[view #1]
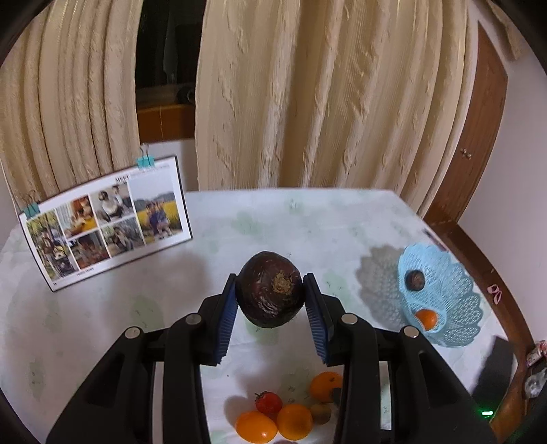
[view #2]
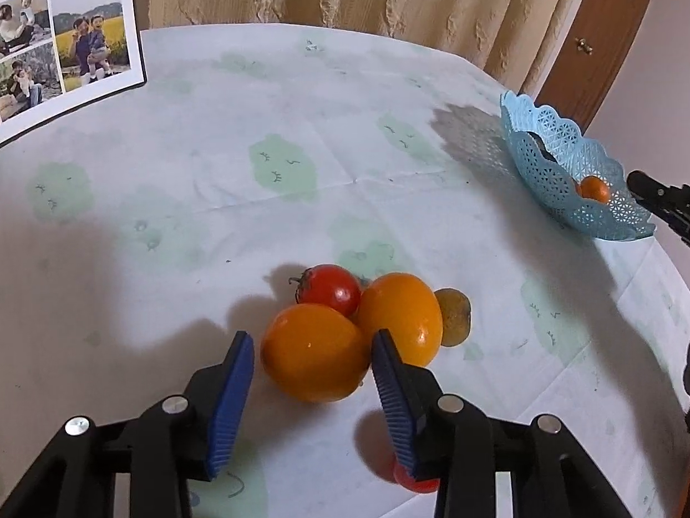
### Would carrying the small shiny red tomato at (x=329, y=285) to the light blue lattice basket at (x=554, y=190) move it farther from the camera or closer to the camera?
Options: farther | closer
farther

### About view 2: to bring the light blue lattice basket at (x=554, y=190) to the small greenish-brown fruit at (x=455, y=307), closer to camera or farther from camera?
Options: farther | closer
closer

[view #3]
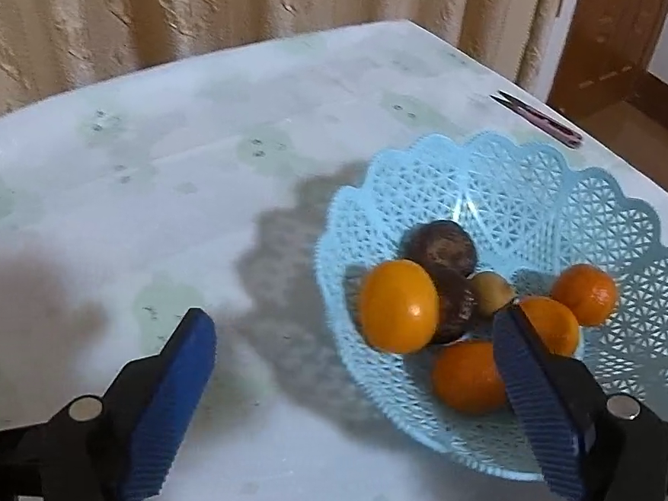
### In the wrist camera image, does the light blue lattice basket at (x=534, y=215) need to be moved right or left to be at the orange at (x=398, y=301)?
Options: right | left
left

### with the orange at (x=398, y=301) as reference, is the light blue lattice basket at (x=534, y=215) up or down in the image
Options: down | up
up

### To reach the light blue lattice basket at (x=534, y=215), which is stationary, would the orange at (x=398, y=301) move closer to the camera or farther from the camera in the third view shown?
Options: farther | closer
farther

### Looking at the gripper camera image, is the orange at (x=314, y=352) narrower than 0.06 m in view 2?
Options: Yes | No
Yes

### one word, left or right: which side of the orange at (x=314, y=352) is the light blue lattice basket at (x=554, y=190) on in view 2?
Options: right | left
right

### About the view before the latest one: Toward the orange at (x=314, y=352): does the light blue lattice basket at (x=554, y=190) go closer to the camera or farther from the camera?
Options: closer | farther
closer

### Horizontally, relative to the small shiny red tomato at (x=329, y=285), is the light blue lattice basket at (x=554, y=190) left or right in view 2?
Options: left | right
right

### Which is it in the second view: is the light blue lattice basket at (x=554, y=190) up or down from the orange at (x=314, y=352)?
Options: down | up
up

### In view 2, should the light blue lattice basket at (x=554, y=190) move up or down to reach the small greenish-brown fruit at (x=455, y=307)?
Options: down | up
down

